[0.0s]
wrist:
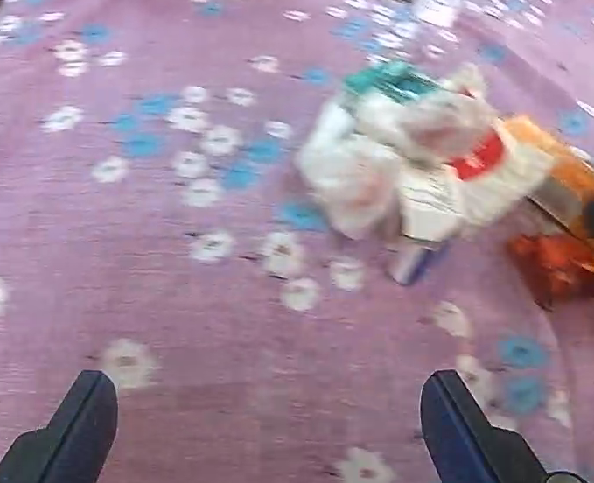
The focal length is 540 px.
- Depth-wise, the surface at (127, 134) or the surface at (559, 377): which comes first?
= surface at (559, 377)
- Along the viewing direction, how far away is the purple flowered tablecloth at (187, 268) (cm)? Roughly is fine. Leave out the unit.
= 26
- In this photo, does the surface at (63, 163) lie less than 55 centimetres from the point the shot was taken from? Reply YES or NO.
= YES
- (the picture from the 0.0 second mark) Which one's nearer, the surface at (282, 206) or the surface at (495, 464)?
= surface at (495, 464)
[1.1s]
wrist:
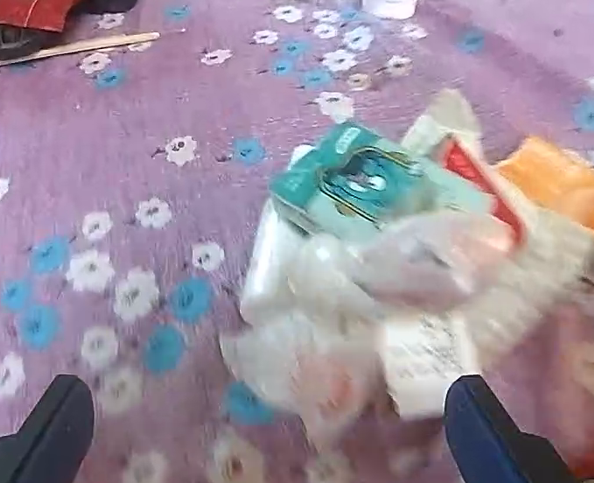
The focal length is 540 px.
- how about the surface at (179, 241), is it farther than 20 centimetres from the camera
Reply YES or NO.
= YES
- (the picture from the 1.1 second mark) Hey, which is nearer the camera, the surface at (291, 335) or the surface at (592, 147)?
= surface at (291, 335)
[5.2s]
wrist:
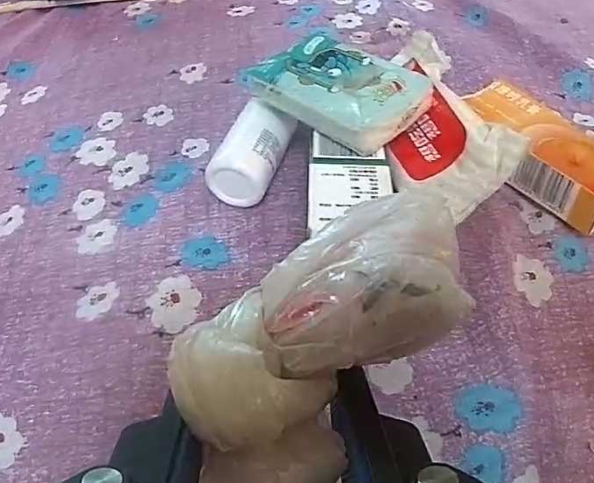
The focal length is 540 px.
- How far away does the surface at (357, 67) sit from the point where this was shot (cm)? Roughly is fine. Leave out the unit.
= 25
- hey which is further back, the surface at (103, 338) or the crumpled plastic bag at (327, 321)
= surface at (103, 338)
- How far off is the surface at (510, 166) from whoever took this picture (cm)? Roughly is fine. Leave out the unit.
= 22
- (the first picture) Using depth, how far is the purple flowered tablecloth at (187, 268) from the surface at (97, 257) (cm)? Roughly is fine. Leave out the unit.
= 5
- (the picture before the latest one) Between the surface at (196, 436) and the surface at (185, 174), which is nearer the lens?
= surface at (196, 436)
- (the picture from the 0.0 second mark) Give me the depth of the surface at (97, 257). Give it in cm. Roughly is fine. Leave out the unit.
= 25
